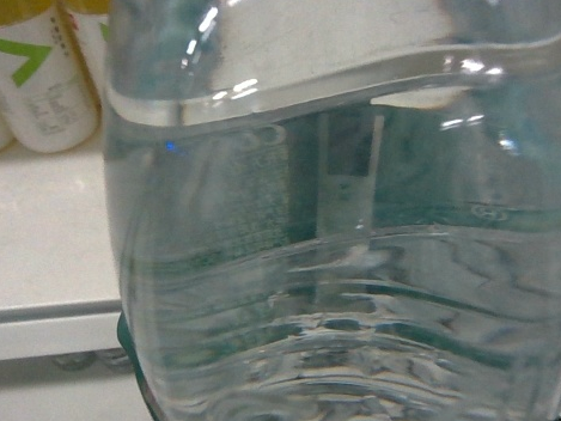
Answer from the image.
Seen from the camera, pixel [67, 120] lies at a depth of 36.3 cm.
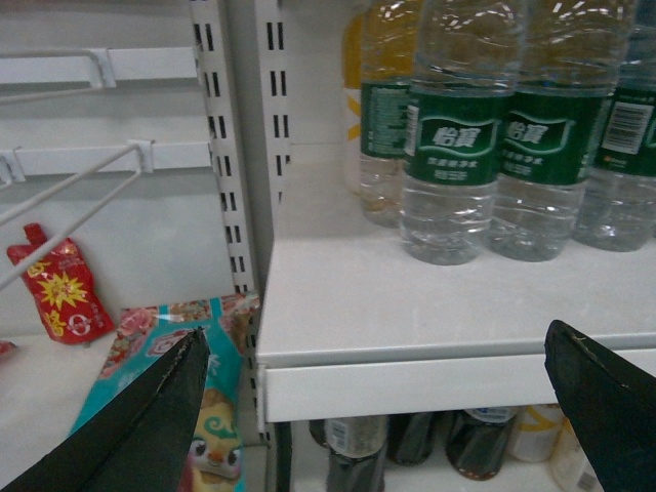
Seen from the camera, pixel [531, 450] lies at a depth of 46.2 cm.
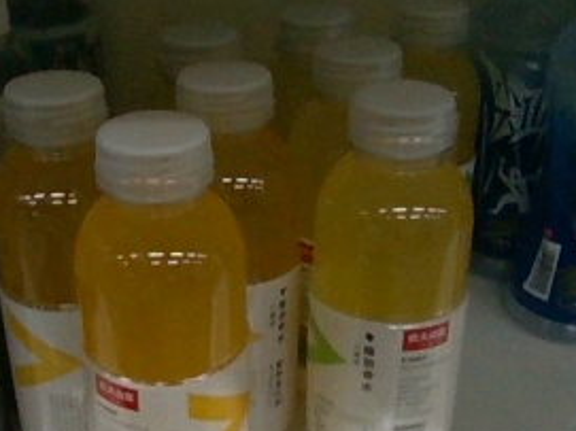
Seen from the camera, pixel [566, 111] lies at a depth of 46.1 cm.
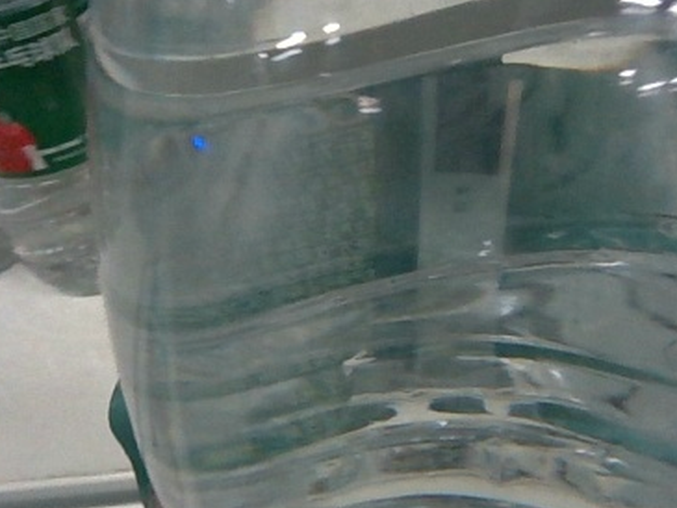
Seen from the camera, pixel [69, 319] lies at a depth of 28.9 cm.
